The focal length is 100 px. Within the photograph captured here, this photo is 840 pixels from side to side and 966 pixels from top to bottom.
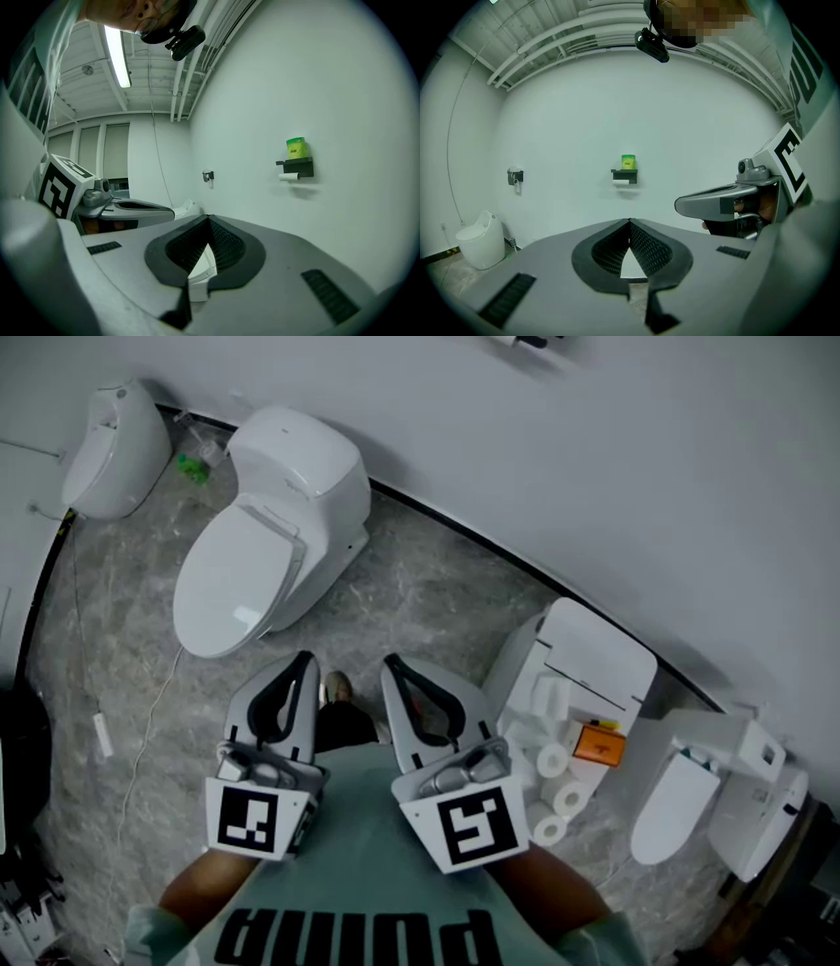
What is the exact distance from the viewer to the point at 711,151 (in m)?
0.672

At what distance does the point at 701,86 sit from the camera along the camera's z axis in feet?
2.291

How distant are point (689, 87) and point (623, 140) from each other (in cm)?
83.5

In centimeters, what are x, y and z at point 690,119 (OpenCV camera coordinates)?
(49.9, -39.9, 68.7)

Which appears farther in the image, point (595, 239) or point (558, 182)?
point (558, 182)

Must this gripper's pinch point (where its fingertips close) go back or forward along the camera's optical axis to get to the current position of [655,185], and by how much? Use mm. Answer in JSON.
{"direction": "forward", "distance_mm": 563}

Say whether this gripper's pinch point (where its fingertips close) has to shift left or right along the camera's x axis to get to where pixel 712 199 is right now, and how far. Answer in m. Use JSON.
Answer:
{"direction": "right", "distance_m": 0.077}

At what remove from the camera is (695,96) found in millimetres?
695

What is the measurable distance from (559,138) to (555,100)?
45.5cm

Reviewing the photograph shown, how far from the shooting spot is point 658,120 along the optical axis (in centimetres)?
69.3

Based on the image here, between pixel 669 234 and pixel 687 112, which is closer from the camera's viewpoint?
pixel 669 234

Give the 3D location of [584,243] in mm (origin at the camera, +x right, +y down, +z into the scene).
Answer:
(-31, 51, 55)

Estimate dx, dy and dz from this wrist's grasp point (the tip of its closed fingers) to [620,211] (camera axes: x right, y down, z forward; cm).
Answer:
(-6.8, 24.9, 56.1)

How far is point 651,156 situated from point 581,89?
0.889m

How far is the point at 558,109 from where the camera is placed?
28.13 inches

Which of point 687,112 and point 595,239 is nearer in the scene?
point 595,239

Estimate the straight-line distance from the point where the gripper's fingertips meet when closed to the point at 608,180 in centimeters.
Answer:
59.5

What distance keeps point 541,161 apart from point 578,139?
0.407m

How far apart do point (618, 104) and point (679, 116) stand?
496 millimetres

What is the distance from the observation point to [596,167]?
0.687 meters

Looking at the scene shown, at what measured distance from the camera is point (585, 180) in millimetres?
684

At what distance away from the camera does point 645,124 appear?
0.694m

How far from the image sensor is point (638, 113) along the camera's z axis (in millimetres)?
700

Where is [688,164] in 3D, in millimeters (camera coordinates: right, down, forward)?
(434, -30, 673)

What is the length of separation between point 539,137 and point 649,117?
99.3 cm
